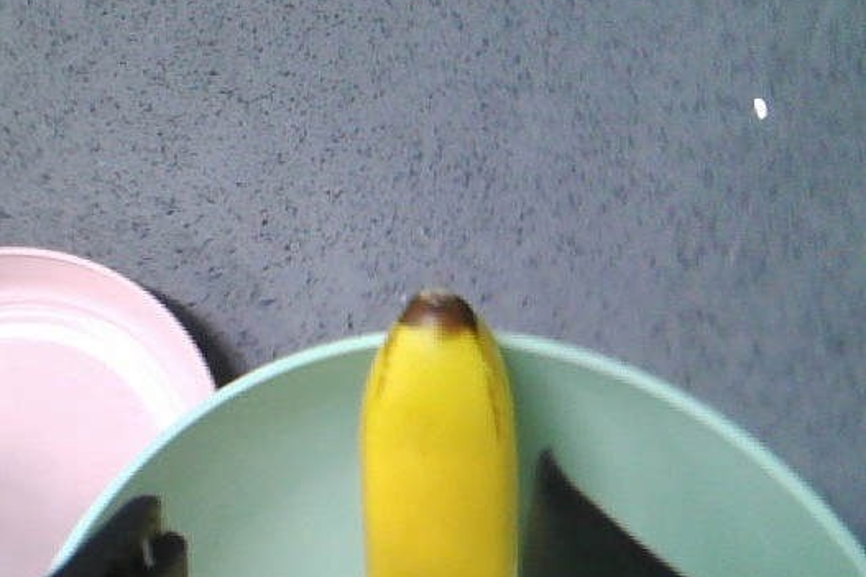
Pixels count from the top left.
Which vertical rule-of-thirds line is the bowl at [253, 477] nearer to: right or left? Left
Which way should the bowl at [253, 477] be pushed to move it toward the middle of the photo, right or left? Right
